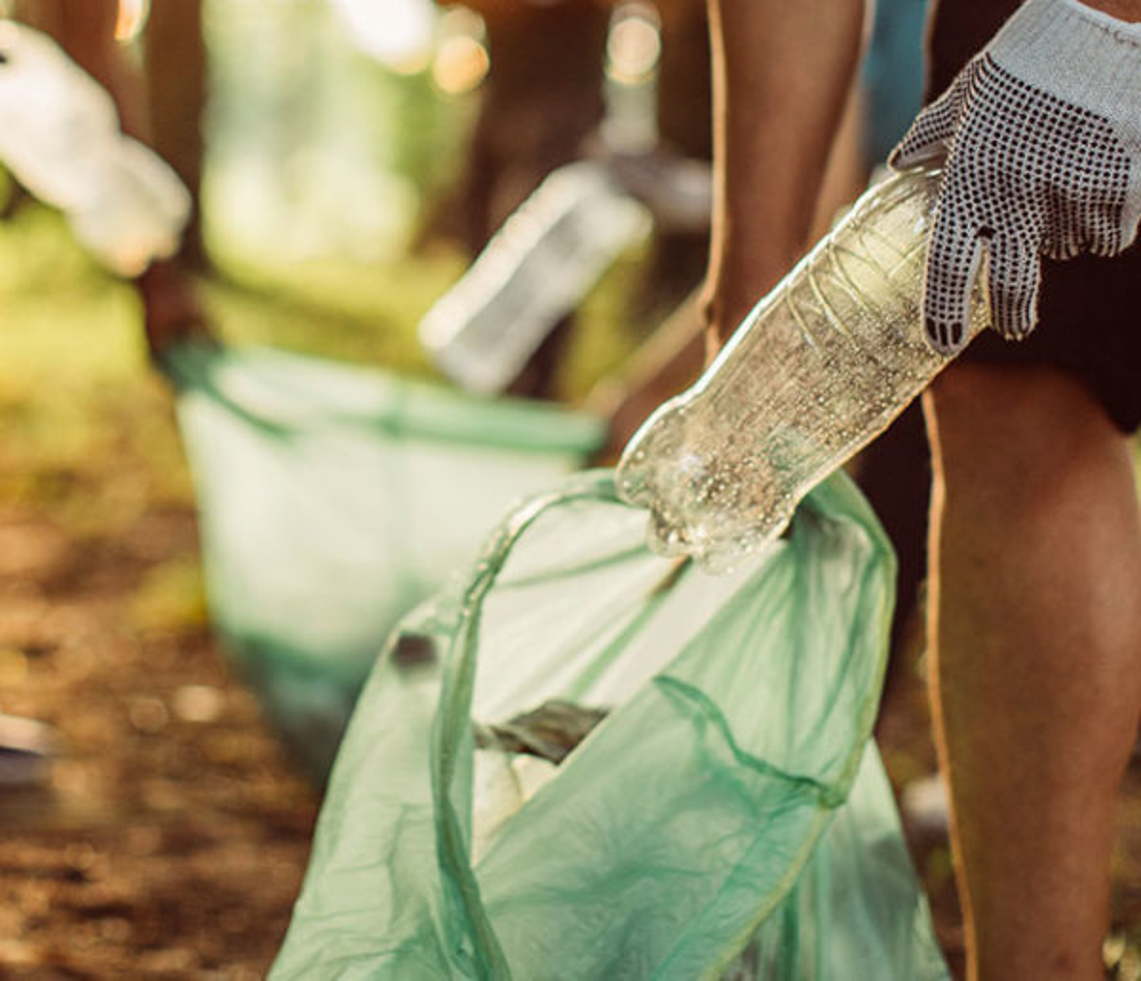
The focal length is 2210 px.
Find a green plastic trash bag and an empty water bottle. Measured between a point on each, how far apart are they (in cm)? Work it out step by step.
Green plastic trash bag: pixel (643, 770), depth ≈ 90.5 cm
Empty water bottle: pixel (793, 384), depth ≈ 90.4 cm
Difference across the image ≈ 17.0 cm
Depth difference = 90.5 - 90.4 = 0.1 cm
Straight-line distance = √(difference across the image² + depth difference²) = √(17.0² + 0.1²) = 17.0 cm
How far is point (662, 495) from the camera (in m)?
0.916
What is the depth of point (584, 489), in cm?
91.3
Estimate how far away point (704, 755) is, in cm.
90.8
